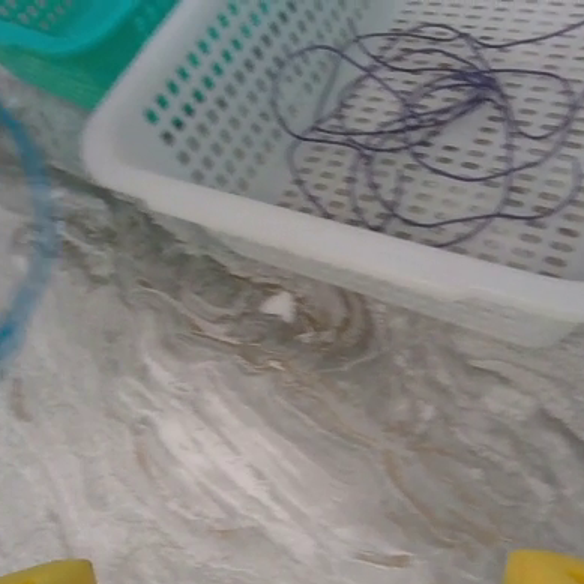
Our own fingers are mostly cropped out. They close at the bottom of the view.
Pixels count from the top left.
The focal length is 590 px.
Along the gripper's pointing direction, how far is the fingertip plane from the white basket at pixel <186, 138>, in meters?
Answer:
0.267 m.
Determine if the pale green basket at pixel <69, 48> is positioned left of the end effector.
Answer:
Yep.
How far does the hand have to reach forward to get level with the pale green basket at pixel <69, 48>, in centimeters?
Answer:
29.2 cm.
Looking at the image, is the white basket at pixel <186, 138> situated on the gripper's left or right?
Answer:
Left.
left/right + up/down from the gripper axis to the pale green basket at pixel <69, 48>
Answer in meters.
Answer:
0.122 m to the left, 0.091 m up.
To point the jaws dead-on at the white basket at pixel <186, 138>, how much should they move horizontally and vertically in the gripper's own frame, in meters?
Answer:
0.057 m to the left, 0.046 m up.
